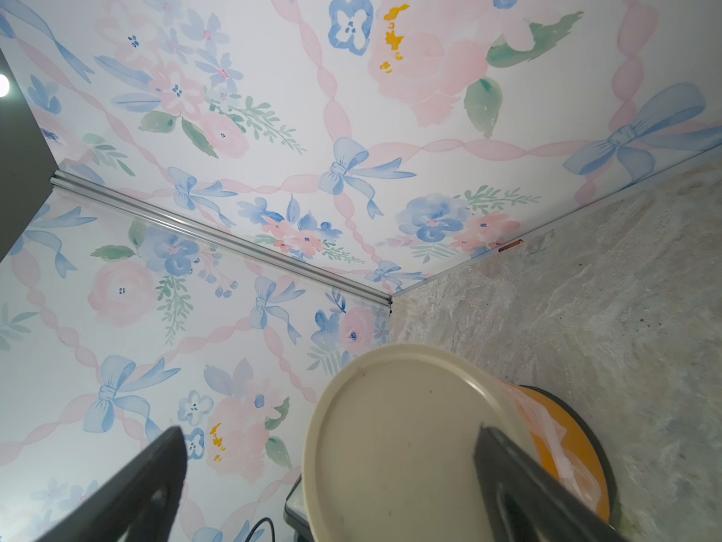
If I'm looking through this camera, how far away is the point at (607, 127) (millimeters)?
433 mm
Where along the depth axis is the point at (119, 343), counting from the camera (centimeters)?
63.9 cm
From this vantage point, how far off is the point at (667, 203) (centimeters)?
43.8 cm
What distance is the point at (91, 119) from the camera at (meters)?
0.536 m
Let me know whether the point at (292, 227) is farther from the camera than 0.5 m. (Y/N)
Y
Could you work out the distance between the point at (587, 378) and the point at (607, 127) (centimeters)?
32.0 cm
